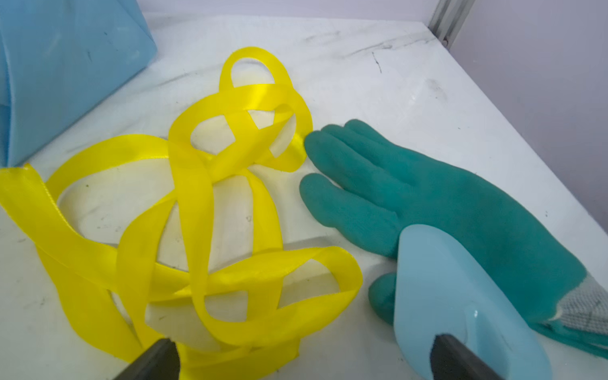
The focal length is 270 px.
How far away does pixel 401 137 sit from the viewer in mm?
237

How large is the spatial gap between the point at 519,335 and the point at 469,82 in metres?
0.27

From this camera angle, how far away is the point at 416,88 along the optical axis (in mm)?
283

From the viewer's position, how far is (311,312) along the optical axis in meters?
0.12

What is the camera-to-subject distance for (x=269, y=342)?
115 millimetres

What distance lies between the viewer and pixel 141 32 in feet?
0.69

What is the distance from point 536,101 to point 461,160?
165 mm

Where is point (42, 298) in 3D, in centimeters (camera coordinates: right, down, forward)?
(-12.7, 4.9, 12.9)

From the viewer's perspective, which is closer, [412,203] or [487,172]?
[412,203]

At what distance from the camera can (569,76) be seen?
0.912ft

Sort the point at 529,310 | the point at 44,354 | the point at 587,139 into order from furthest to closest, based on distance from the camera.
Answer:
the point at 587,139 > the point at 529,310 > the point at 44,354

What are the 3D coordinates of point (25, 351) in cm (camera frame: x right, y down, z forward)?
(-12.3, 6.7, 11.6)

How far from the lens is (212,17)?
305 mm

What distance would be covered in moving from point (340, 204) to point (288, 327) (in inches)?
2.76

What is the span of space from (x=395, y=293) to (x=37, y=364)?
0.17 m

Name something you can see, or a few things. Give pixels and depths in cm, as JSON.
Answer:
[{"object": "light blue box", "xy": [25, 45], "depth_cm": 14.0}, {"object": "yellow ribbon", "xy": [192, 195], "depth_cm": 14.1}, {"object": "teal glove", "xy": [441, 199], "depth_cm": 18.9}]

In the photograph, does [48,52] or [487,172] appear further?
[487,172]

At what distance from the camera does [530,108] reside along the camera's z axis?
1.032ft
